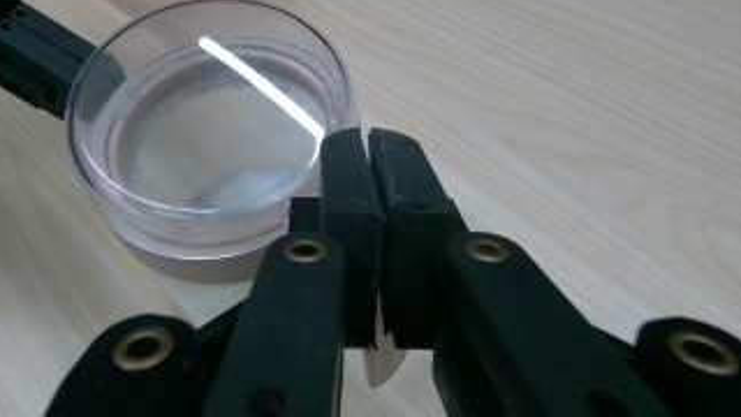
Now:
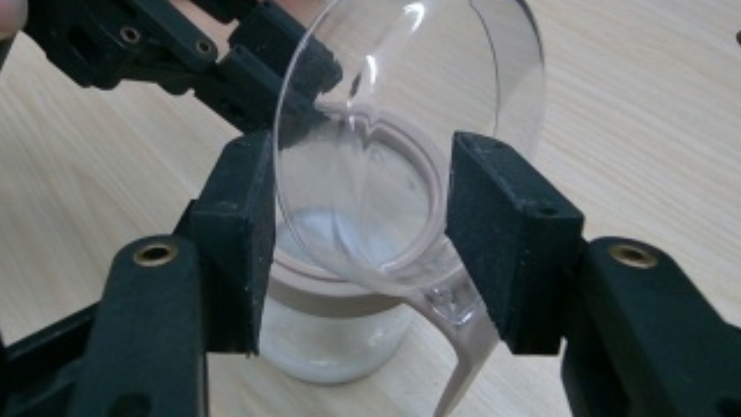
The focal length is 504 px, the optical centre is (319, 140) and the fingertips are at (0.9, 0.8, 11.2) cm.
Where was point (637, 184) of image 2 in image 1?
[626, 105]
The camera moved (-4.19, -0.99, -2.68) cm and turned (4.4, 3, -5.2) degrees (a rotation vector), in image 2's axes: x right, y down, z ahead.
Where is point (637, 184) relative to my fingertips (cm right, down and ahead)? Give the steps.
Same point in image 1: (626, 105)
Lens distortion: small
Corrected for the turn = (626, 105) rotated by (-4.4, -3, 5.2) degrees = (591, 170)
Shift in x = 591 - 637 = -46 px
Pixels from centre = 591 - 319 = 272 px
Depth = (focal length * move right - pixels from centre * move ahead) / shift = (504 * (-4.19) - 272 * (-2.68)) / (-46) = (-2111.76 - (-728.96)) / (-46) = -1382.8 / (-46) = 30.1 cm
Right of the camera ~ 19.2 cm
Down from the camera ~ 2.6 cm
Offset = (right, down, depth) - fingertips = (19.2, 2.6, 30.1) - (0.9, 0.8, 11.2) = (18.3, 1.8, 18.9) cm
Is that point where the fingertips would close? no
